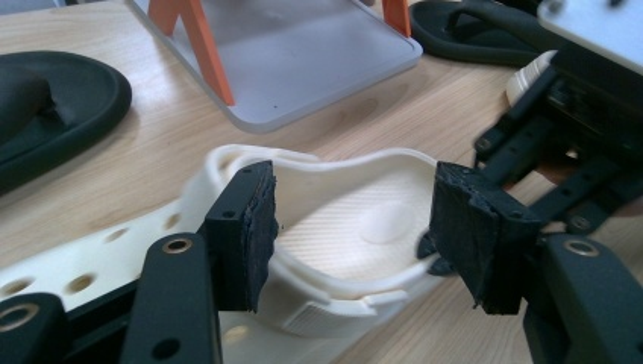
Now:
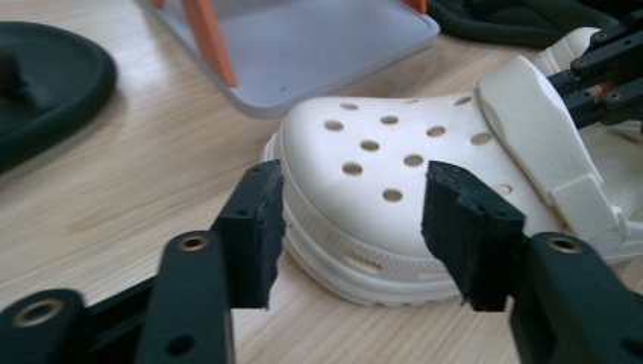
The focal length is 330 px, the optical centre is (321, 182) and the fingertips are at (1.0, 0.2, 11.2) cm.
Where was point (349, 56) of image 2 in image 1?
[338, 77]
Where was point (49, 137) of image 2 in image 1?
[72, 149]
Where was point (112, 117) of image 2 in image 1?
[126, 131]
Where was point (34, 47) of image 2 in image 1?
[61, 73]
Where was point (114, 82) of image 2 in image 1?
[129, 102]
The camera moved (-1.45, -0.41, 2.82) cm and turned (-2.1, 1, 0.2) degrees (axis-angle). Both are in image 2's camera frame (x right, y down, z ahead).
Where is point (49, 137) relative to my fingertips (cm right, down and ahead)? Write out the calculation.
In image 1: (72, 149)
Lens distortion: small
Corrected for the turn = (72, 149) rotated by (2.1, -1, -0.2) degrees = (62, 137)
Parallax in x = 62 - 49 = 13 px
Pixels from centre = 62 - 321 = -259 px
Depth = (focal length × move right - pixels from centre × move ahead) / parallax = (330 × (-1.45) - (-259) × 2.82) / 13 = (-478.5 - (-730.38)) / 13 = 251.88 / 13 = 19.4 cm
Right of the camera ≈ -16.2 cm
Down from the camera ≈ -2.7 cm
From the fingertips = (right, down, depth) - fingertips = (-16.2, -2.7, 19.4) - (1.0, 0.2, 11.2) = (-17.2, -2.9, 8.2) cm
Between the fingers? no
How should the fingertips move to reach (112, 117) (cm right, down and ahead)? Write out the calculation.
In image 1: (126, 131)
Lens distortion: small
Corrected for the turn = (126, 131) rotated by (2.1, -1, -0.2) degrees = (117, 119)
Parallax in x = 117 - 112 = 5 px, too small to triangulate
Depth by eye ≈ 21.3 cm
Right of the camera = (x - centre x) × depth / focal length = (112 - 321) × 21.3 / 330 = -13.5 cm
Down from the camera = (y - centre y) × depth / focal length = (117 - 182) × 21.3 / 330 = -4.2 cm
From the fingertips = (right, down, depth) - fingertips = (-13.5, -4.2, 21.3) - (1.0, 0.2, 11.2) = (-14.5, -4.4, 10.1) cm
Between the fingers? no
